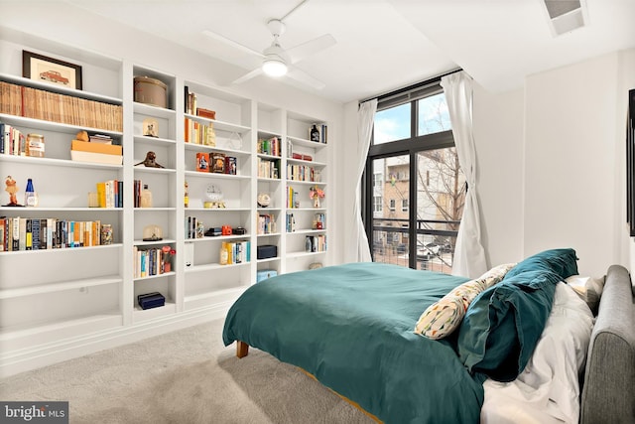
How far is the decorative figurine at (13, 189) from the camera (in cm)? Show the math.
Edges: (11, 175), (13, 206)
Real size ≈ 23.5 cm
Size in the image = √((13 − 11)² + (206 − 175)²) = 31 px
Focal length ≈ 320 px
Distance from the camera = focal length × real size ÷ size in the image = 320 × 23.5 ÷ 31 = 242.6 cm
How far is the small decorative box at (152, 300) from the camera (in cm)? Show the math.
Edges: (137, 303), (165, 298)
Real size ≈ 27.5 cm
Size in the image = √((165 − 137)² + (303 − 298)²) = 28 px
Distance from the camera = focal length × real size ÷ size in the image = 320 × 27.5 ÷ 28 = 314.3 cm
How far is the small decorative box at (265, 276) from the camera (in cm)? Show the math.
Edges: (256, 278), (276, 270)
Real size ≈ 27.1 cm
Size in the image = √((276 − 256)² + (278 − 270)²) = 22 px
Distance from the camera = focal length × real size ÷ size in the image = 320 × 27.1 ÷ 22 = 394.2 cm
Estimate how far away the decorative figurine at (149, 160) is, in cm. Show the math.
Edges: (134, 164), (165, 168)
Real size ≈ 29.8 cm
Size in the image = √((165 − 134)² + (168 − 164)²) = 31 px
Distance from the camera = focal length × real size ÷ size in the image = 320 × 29.8 ÷ 31 = 307.6 cm
